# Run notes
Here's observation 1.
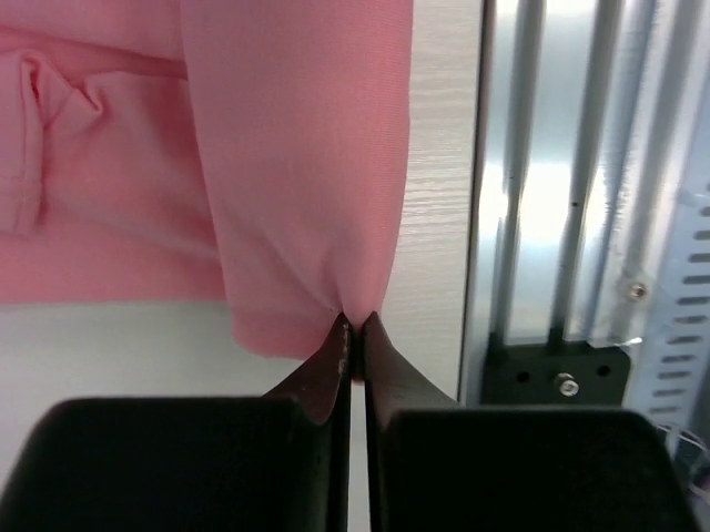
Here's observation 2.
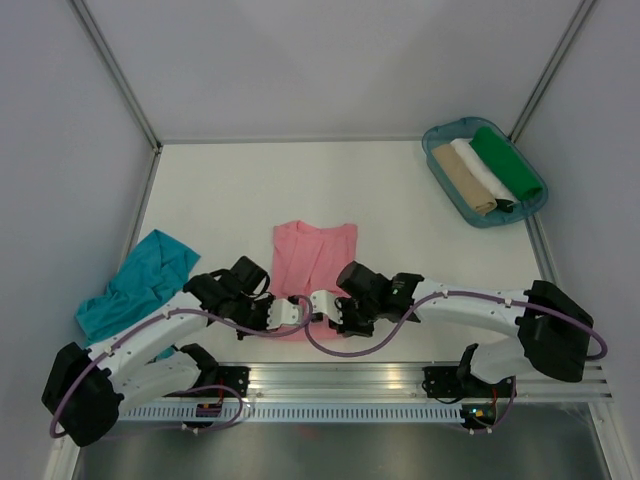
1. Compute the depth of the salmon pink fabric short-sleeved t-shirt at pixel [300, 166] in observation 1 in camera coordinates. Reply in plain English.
6 in or so.
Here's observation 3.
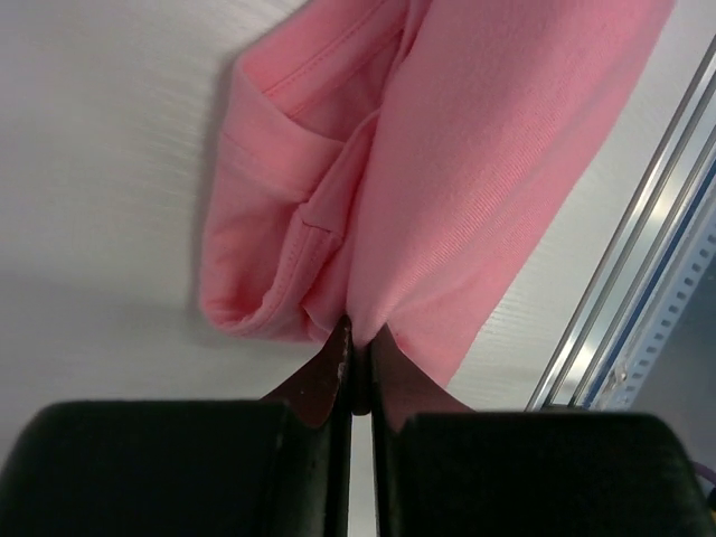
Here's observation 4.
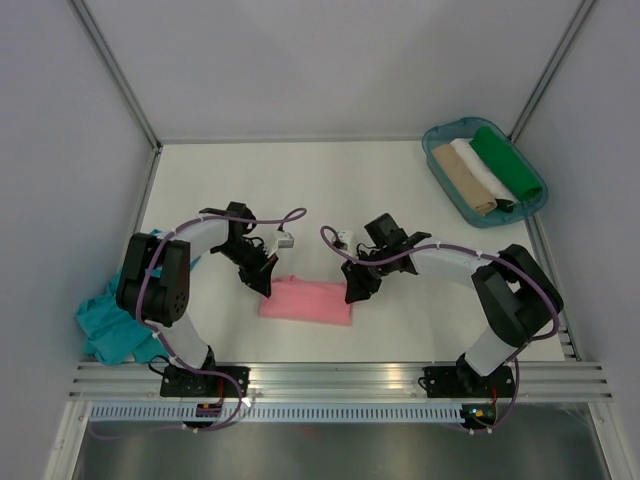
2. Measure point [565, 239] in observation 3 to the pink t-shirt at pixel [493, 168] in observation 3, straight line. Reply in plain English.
I get 5 in.
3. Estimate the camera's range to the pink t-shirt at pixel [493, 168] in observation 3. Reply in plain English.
Somewhere near 5 in.
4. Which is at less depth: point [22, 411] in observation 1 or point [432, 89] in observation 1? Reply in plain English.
It's point [432, 89] in observation 1.
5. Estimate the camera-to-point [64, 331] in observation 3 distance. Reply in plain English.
Point [64, 331] in observation 3 sits about 5 in away.
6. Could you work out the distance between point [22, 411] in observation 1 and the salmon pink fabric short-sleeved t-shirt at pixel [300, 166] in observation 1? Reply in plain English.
7 in or so.
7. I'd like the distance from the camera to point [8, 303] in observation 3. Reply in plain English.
I'd say 4 in.
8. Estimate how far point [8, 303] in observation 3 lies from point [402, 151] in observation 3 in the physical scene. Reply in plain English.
Around 5 in, point to point.
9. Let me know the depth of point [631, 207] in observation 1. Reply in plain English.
Close to 7 in.
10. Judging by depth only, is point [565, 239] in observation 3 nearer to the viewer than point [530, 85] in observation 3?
no
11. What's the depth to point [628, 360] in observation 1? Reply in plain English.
Roughly 8 in from the viewpoint.
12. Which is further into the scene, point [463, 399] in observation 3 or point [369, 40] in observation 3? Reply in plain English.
It's point [463, 399] in observation 3.
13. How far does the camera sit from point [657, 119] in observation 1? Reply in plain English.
Roughly 7 in.
